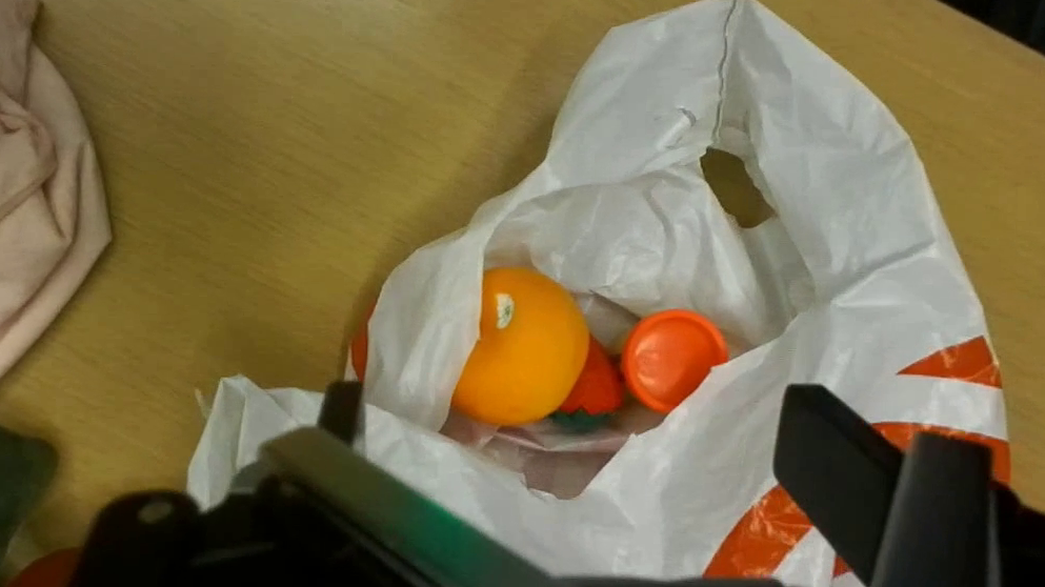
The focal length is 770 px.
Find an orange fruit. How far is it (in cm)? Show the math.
Pixel: (526, 358)
Edges: (508, 425), (544, 276)
Size in pixels = √((544 - 508)² + (425 - 276)²) = 153 px
Real size ≈ 7.0 cm
Distance from the camera = focal length × real size / size in pixels = 770 × 7.0 / 153 = 35.2 cm
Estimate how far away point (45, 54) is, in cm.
41.3
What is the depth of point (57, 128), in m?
0.390
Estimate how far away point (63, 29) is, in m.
0.414
